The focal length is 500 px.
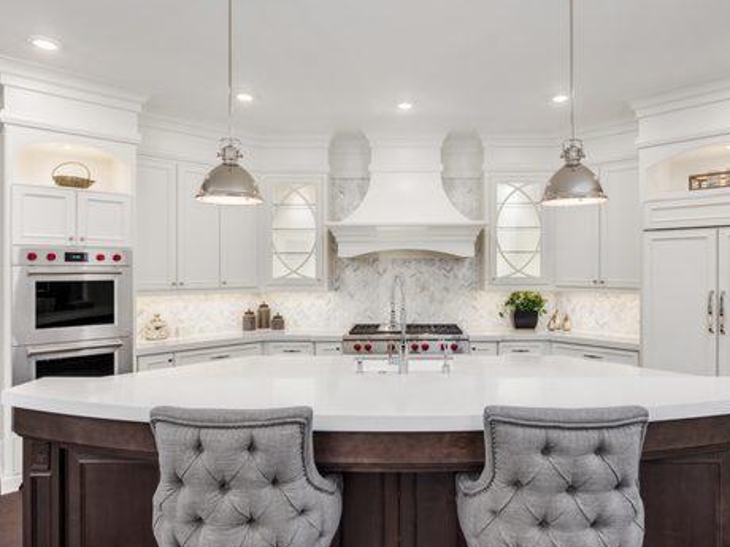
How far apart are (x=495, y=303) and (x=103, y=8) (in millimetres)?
4063

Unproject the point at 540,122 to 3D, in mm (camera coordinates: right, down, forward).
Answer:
(1640, -1405, 4578)

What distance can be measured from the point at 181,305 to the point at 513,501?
4.13 m

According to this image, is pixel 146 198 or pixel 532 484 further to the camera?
pixel 146 198

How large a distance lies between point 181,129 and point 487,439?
4.14 m

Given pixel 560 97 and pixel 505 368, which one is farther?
pixel 560 97

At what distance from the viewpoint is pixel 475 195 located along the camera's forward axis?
506 cm

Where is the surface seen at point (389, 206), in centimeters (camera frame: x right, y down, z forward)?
(24, -63, 476)

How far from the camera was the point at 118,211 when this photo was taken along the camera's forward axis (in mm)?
3925

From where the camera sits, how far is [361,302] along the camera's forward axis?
5264 mm

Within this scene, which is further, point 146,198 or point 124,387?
point 146,198

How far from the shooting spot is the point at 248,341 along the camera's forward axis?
4722 mm

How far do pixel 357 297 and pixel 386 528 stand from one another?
137 inches

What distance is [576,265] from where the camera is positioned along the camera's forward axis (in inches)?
183

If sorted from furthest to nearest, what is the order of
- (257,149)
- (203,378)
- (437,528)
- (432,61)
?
(257,149)
(432,61)
(203,378)
(437,528)

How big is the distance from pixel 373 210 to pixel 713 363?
302cm

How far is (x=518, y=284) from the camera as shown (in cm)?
485

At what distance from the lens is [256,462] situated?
1.51 m

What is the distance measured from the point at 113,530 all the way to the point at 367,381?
1160mm

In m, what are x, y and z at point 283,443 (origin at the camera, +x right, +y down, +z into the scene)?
(-0.24, 0.50, 1.50)

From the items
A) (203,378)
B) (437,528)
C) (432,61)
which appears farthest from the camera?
(432,61)

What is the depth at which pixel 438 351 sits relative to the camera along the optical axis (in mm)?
4356

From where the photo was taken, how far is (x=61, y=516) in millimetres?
2084
